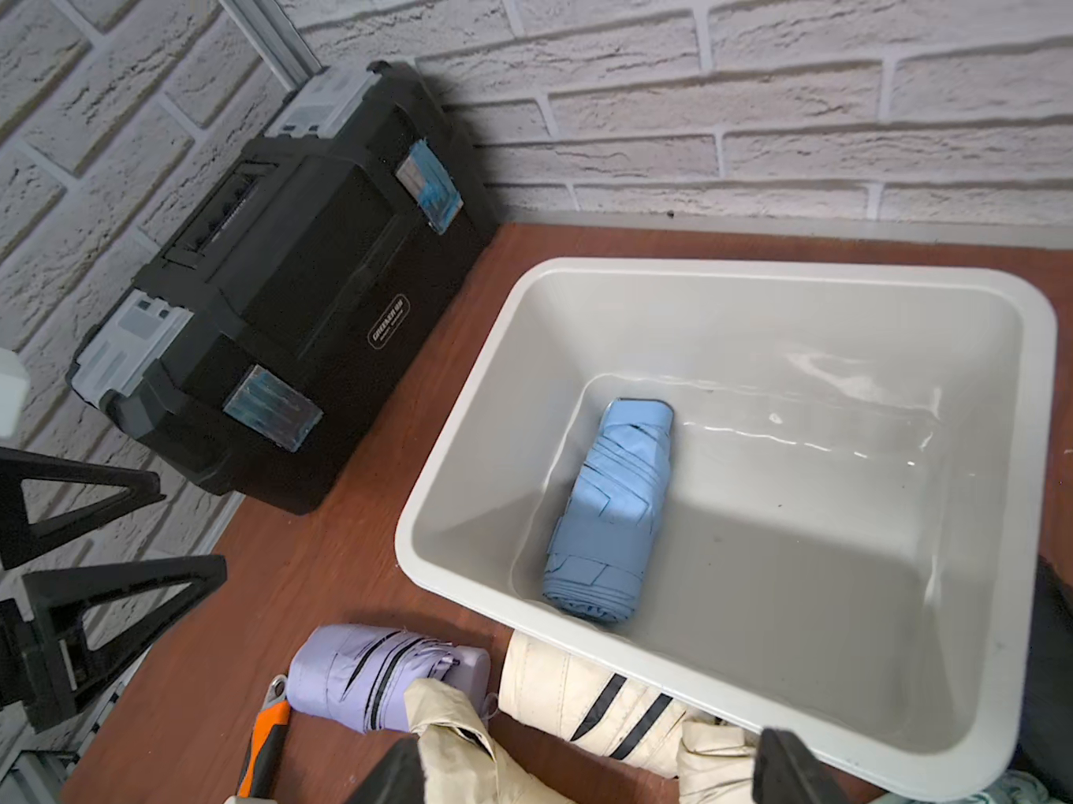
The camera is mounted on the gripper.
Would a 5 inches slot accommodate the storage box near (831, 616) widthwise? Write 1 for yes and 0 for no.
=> 0
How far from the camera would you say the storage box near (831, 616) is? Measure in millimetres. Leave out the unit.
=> 336
